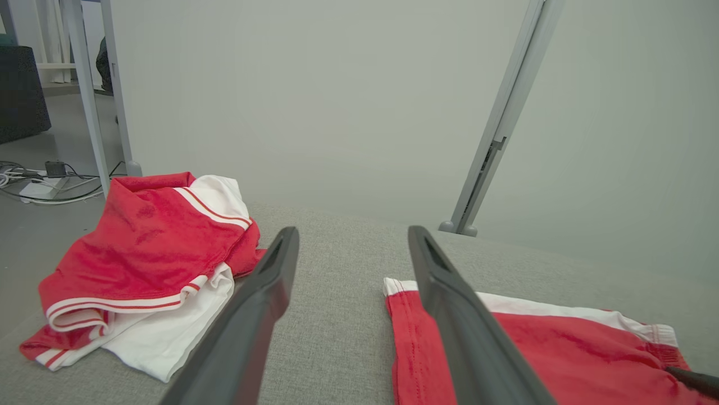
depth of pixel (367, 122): 28 inches
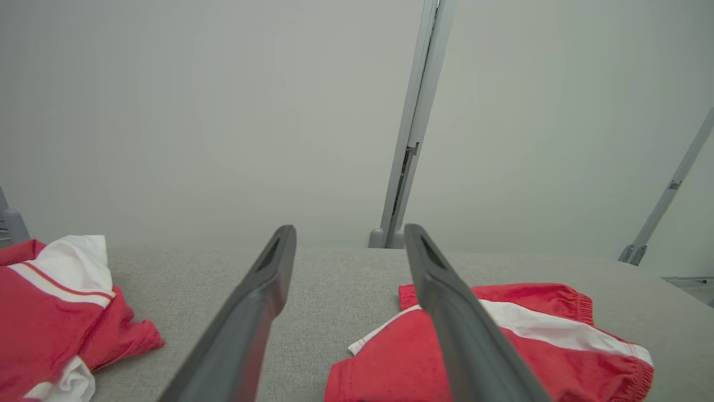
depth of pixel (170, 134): 25 inches
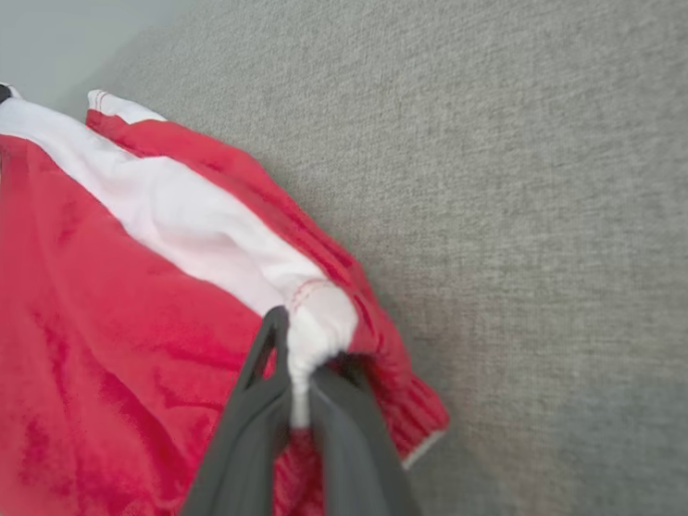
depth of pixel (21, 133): 10 inches
